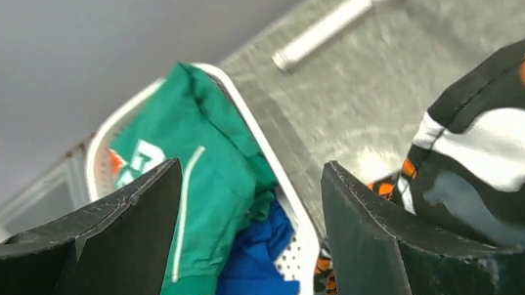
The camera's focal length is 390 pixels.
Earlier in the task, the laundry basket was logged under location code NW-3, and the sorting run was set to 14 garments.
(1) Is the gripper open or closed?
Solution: The gripper is open.
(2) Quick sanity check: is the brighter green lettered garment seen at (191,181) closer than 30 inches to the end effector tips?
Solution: Yes
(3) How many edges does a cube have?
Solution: A cube has twelve edges.
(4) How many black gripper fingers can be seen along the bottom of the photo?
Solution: Two black gripper fingers can be seen.
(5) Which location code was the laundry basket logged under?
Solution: The laundry basket was logged under location code NW-3.
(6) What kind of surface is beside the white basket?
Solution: A flat grey surface.
